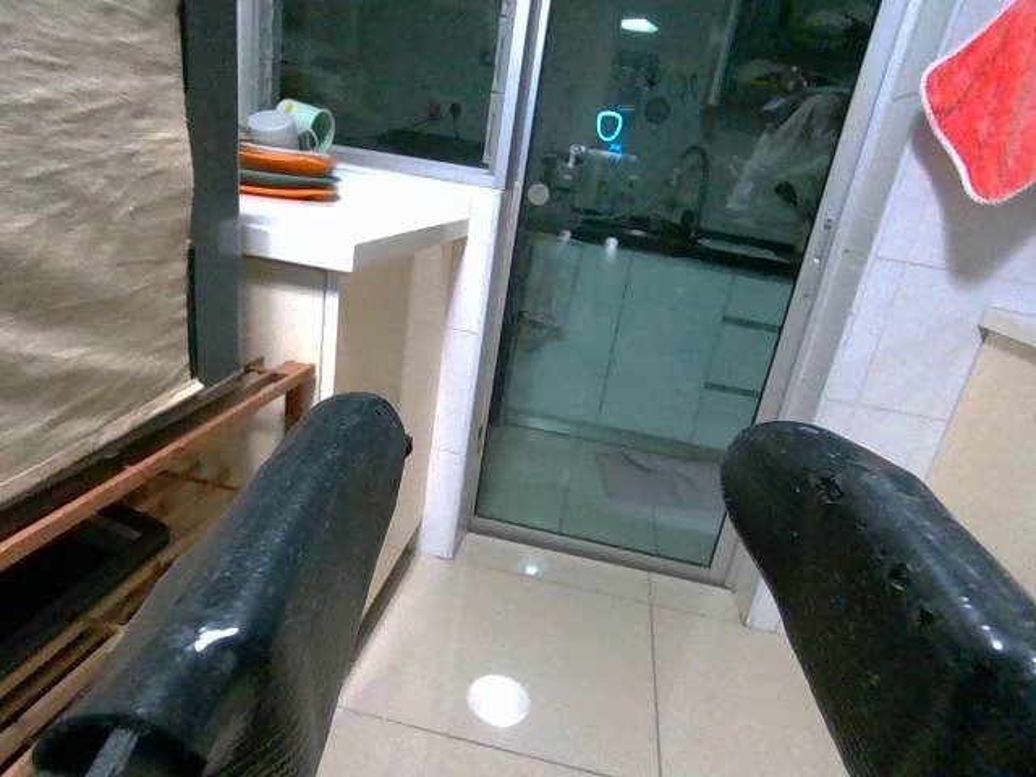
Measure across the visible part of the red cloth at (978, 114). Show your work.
Physical size ≈ 24.1 cm
Opposite edges: (978, 33), (978, 201)
Size in pixels = 201 − 33 = 168 px
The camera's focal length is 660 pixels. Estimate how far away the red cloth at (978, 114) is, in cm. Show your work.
Depth = focal length × physical size / size in pixels = 660 × 24.1 / 168 = 94.7 cm
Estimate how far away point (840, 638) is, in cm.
7.7
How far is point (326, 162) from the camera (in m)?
1.02
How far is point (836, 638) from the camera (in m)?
0.08
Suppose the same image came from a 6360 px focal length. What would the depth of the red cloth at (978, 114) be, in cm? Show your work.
Depth = focal length × physical size / size in pixels = 6360 × 24.1 / 168 = 912.4 cm
